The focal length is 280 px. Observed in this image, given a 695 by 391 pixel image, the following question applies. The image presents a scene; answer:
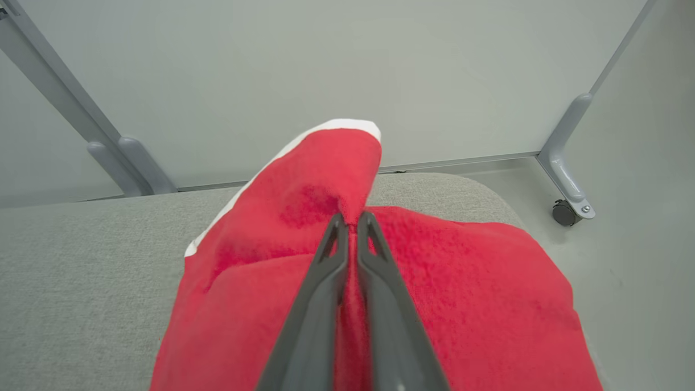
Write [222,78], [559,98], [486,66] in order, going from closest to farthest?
[222,78] < [486,66] < [559,98]

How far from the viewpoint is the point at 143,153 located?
1.868 ft

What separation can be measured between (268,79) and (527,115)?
0.554 metres

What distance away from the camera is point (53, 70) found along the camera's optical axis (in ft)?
1.366

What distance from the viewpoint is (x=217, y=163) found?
616 millimetres

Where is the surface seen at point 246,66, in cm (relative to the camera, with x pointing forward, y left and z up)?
(46.1, 16.8, 21.3)

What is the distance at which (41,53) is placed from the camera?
39.5 centimetres

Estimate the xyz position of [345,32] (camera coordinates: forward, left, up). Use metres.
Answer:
(0.442, 0.003, 0.256)

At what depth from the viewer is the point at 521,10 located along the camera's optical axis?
448 millimetres

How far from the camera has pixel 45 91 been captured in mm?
440

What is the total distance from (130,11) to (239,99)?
0.620ft

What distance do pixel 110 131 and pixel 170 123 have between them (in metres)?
0.116

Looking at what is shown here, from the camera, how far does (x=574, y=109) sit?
2.004 ft

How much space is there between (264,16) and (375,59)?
18.8 cm

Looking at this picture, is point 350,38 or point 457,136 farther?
point 457,136

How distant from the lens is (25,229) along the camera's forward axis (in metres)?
0.255

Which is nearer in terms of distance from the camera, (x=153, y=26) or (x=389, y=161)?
(x=153, y=26)
